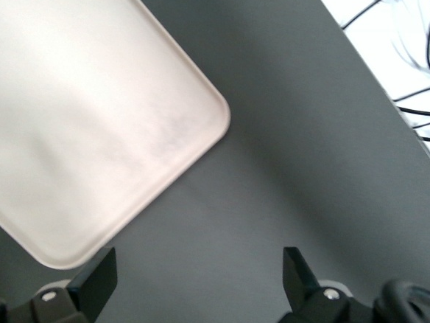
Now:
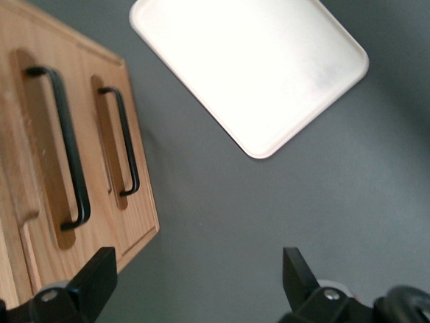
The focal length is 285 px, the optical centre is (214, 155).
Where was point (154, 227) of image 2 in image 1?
out of view
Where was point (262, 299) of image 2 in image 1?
out of view
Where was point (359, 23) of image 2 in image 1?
[216, 58]
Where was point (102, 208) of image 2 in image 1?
out of view
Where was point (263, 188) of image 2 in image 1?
hidden
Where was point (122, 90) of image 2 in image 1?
out of view
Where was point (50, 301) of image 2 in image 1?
on the gripper
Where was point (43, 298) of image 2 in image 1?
on the gripper
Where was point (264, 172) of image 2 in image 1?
hidden
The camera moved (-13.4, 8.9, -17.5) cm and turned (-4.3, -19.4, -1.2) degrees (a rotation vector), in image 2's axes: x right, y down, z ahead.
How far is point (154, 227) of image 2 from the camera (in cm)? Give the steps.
In image 1: out of view, so can't triangulate
Estimated depth ~ 55.2 cm
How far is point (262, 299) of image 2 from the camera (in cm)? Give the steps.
In image 1: out of view, so can't triangulate
Estimated depth ~ 55.5 cm
